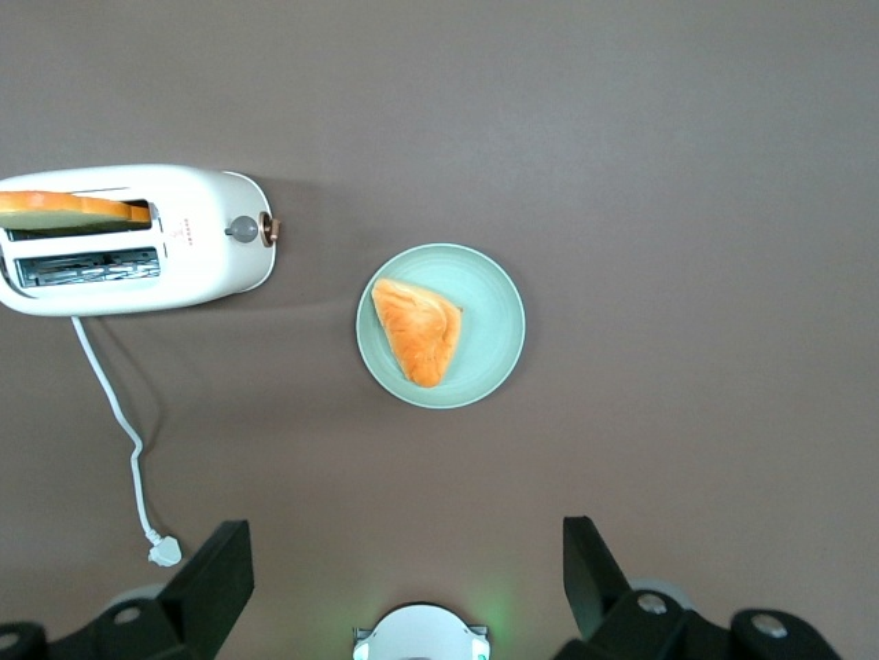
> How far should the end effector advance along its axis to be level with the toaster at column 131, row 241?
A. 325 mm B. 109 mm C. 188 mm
A
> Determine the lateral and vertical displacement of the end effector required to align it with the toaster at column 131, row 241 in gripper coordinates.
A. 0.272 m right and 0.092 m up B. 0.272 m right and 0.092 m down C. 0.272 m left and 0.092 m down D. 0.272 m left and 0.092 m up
D
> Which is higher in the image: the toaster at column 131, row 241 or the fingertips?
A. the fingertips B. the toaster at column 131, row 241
B
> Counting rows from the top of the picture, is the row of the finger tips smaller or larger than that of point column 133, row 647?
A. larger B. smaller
B
